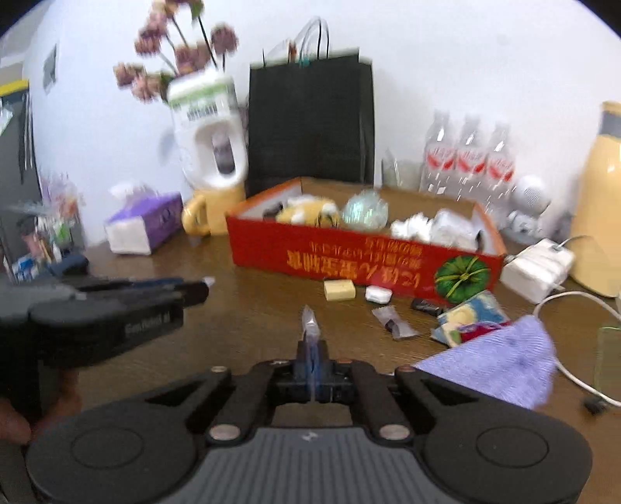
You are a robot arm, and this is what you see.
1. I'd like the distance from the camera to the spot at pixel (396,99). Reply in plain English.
Roughly 0.494 metres.
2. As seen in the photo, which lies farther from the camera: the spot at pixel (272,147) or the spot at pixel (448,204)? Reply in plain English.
My answer is the spot at pixel (272,147).
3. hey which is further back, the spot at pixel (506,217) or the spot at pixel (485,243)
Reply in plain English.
The spot at pixel (506,217), I'd say.
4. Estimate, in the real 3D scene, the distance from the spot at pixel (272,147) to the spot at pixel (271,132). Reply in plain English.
The distance is about 0.033 metres.
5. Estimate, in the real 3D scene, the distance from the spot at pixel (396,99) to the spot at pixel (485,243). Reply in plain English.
I get 0.373 metres.
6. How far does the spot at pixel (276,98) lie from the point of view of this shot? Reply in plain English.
It's 0.495 metres away.
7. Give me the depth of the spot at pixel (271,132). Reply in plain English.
0.534 metres.
